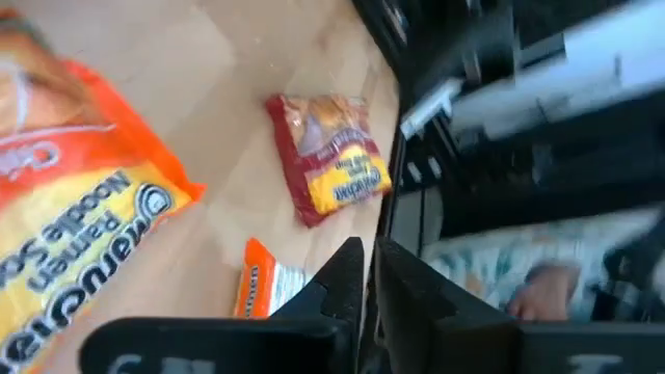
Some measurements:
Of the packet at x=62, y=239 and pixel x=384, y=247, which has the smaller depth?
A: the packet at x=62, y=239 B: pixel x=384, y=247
B: pixel x=384, y=247
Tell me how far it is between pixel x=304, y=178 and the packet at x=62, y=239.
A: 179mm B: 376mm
A: 179mm
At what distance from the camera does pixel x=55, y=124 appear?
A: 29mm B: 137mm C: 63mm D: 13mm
B: 137mm
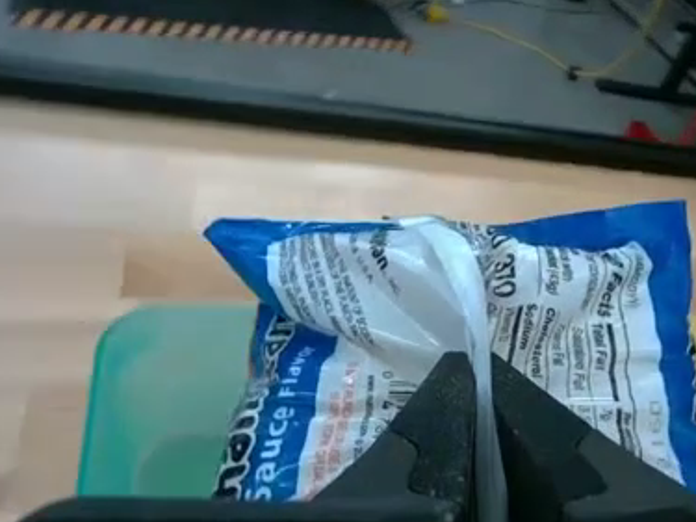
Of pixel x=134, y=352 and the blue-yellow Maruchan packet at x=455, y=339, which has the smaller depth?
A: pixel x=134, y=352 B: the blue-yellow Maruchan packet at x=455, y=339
B: the blue-yellow Maruchan packet at x=455, y=339
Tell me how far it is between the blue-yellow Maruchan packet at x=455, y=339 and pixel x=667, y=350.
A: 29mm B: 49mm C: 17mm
B: 49mm
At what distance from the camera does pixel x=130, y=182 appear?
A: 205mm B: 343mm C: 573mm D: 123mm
B: 343mm
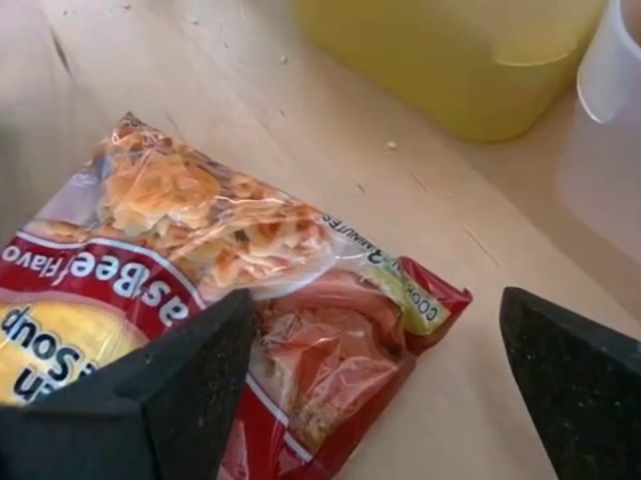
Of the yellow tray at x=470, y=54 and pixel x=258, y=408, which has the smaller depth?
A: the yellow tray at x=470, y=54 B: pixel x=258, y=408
B: pixel x=258, y=408
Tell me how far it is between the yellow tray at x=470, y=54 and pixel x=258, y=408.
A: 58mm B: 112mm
B: 112mm
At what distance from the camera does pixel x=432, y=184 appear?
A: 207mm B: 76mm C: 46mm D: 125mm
D: 125mm
